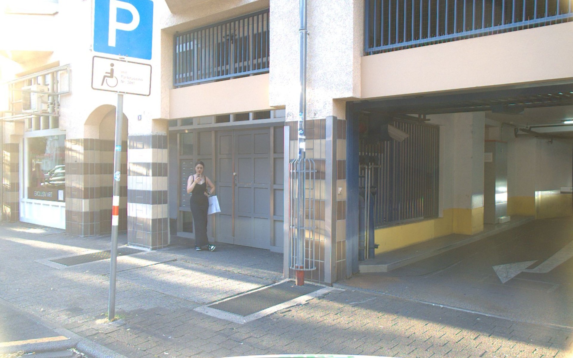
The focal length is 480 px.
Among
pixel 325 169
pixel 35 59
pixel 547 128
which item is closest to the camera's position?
pixel 325 169

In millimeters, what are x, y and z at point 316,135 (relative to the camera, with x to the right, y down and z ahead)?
(327, -507, 6315)

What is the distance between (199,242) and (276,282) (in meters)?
2.47

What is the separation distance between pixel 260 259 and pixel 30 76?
7380mm

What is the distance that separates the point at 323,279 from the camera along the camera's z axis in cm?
629

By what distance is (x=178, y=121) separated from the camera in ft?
34.3

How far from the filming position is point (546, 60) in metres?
4.73

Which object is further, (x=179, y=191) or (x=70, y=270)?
(x=179, y=191)

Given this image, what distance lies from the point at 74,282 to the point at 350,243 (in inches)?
148

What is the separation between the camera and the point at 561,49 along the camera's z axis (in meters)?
4.65

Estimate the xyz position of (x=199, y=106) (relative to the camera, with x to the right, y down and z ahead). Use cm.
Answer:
(-155, -112, 813)

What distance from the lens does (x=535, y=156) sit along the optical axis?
13.1m

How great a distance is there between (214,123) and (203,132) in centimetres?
40

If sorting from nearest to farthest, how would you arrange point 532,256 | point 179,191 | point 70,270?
point 70,270, point 532,256, point 179,191

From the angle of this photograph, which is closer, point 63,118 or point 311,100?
point 311,100

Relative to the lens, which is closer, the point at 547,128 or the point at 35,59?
the point at 35,59

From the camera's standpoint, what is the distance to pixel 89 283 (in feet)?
21.2

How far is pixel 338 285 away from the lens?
6.12 m

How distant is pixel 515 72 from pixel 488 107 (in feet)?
4.88

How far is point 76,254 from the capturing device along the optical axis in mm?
8602

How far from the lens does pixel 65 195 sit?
35.1 feet

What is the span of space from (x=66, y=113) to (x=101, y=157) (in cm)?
118

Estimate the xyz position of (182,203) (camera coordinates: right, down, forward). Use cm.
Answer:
(-238, 57, 1052)
